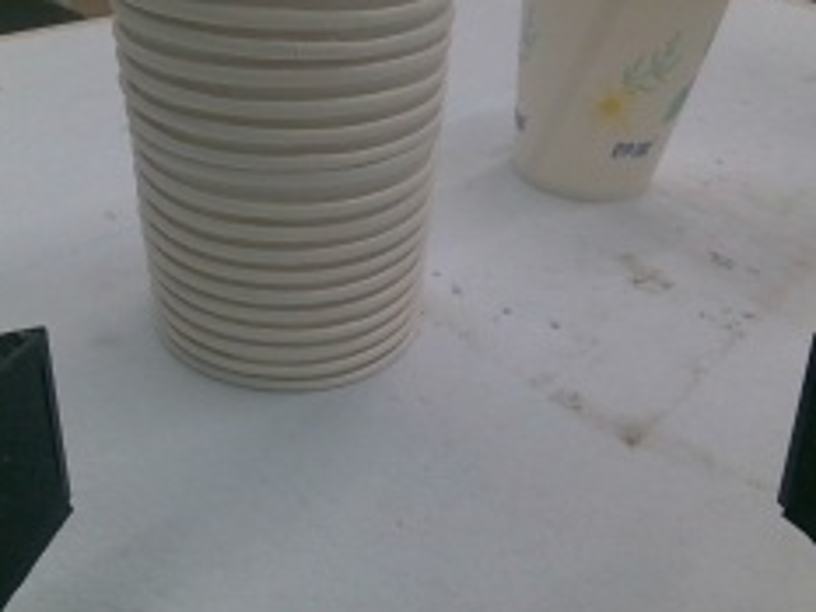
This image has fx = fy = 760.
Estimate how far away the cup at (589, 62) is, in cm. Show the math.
Real span ≈ 5.8 cm
Endpoints: (519, 58), (697, 69)
Span in pixels = √((697 − 519)² + (69 − 58)²) = 178 px
Distance = focal length × real span ÷ span in pixels = 760 × 5.8 ÷ 178 = 24.8 cm
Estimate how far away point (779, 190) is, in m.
0.294
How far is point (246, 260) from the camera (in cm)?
16.7
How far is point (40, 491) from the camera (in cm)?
8.8
